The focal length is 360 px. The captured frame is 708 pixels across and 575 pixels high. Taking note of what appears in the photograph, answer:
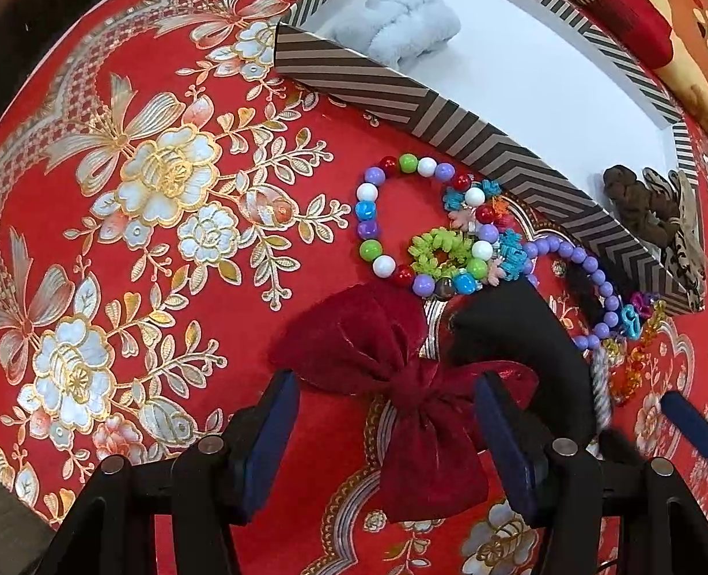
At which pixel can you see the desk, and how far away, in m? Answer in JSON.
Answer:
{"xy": [119, 204], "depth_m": 0.139}

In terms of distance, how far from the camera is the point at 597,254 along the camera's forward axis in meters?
0.185

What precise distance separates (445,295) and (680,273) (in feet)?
0.613

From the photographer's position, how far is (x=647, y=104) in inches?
9.30

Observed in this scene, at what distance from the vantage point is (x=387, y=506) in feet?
0.415

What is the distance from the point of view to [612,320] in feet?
0.542

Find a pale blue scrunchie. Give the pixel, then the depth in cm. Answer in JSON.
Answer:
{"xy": [406, 25], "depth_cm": 14.2}

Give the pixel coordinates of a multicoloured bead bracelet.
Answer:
[390, 216]

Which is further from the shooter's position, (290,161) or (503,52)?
(503,52)

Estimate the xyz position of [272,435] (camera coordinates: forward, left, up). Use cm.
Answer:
(9.4, 2.4, -4.2)

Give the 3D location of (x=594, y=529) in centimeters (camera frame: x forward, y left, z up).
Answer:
(4.3, -4.3, -4.5)

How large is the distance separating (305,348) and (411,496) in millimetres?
74

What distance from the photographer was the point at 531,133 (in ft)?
0.631

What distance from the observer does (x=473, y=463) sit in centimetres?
12.4

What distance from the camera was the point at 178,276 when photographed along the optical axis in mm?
140

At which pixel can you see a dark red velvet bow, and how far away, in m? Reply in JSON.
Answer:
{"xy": [390, 359], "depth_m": 0.137}

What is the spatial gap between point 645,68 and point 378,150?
45.0 cm

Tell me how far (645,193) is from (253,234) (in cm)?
24.9

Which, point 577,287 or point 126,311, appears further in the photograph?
point 577,287

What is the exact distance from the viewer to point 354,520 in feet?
0.450

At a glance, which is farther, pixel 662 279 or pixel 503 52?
pixel 503 52

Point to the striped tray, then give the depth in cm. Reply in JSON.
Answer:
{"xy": [447, 117], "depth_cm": 14.5}
